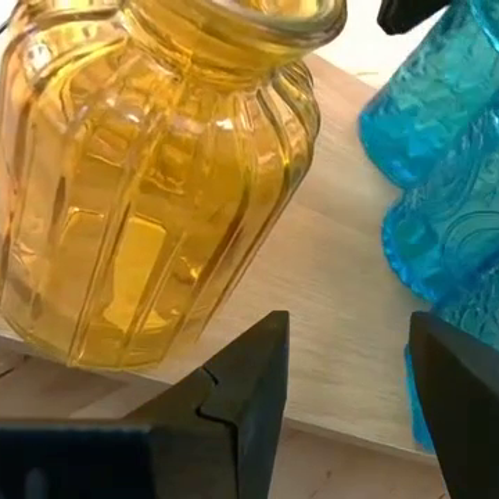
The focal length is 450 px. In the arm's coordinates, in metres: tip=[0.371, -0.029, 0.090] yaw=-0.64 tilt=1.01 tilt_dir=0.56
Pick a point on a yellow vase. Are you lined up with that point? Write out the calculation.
Yellow vase: pixel (155, 132)
Spot straight below the gripper: (261, 387)
Gap right in the image ≈ -0.057 m
Gap up in the image ≈ 0.013 m
Image right, in the arm's axes = (cos(yaw), sin(yaw)) = (cos(-0.64), sin(-0.64)) = (0.802, -0.597)
Image up, in the arm's axes = (-sin(yaw), cos(yaw)) = (0.597, 0.802)
Move = gap right × image right + gap up × image up = -0.057 × (0.802, -0.597) + 0.013 × (0.597, 0.802) = (-0.038, 0.044) m
Goal = tip + move = (0.371, -0.029) + (-0.038, 0.044) = (0.333, 0.015) m
Distance to move = √((-0.038)² + 0.044²) = 0.058 m
Lined up (within 0.02 m)? 0.058 ≥ 0.02, so no
